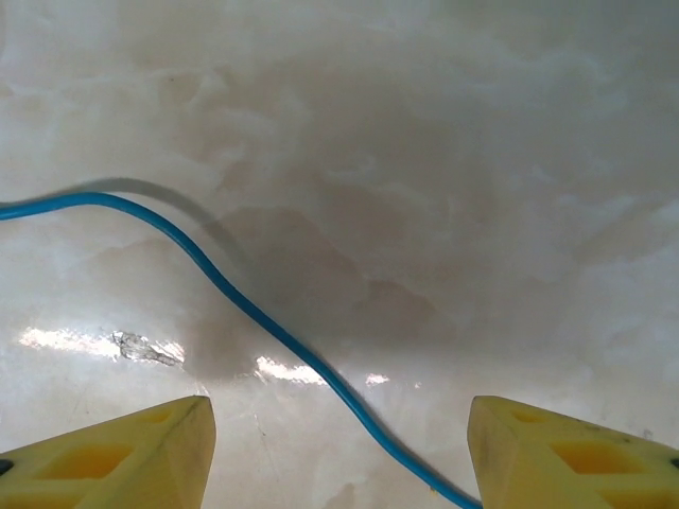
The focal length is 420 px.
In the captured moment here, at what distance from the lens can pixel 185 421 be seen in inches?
3.11

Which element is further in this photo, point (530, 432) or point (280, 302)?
point (280, 302)

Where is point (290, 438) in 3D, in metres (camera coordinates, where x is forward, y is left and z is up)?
(0.120, 0.014, -0.052)

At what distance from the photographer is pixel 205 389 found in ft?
0.38

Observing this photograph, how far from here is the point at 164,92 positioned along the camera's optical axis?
0.318 ft

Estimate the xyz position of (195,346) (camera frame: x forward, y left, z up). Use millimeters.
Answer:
(112, 39, -23)

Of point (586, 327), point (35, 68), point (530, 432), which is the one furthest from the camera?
point (586, 327)

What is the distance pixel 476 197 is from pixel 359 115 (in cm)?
3.7

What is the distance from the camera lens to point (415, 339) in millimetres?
115

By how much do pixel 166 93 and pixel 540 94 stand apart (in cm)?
9.0

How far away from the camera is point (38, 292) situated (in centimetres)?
10.6

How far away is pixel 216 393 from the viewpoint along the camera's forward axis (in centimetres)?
11.5

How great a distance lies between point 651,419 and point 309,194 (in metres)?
0.12

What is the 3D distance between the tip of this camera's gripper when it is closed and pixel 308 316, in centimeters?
2.9

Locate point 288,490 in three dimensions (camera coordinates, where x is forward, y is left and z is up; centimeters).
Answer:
(12.4, 1.5, -6.9)

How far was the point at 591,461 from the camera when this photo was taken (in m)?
0.07

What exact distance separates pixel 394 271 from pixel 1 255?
99 millimetres

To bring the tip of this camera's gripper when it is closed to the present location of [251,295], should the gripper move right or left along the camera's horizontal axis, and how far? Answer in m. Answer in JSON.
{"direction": "left", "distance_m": 0.024}

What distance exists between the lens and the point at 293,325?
0.367 feet

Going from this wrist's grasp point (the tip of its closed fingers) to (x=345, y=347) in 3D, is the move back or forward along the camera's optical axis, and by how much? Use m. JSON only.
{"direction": "forward", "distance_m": 0.021}

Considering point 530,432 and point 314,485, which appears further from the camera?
point 314,485

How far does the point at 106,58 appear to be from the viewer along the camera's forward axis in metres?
0.09

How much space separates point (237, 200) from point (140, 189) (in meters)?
0.02

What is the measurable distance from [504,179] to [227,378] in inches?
3.56

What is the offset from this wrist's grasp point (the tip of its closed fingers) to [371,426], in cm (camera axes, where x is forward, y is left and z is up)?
(2.6, -0.9, -1.3)

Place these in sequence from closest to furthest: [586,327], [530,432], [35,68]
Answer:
[530,432] → [35,68] → [586,327]
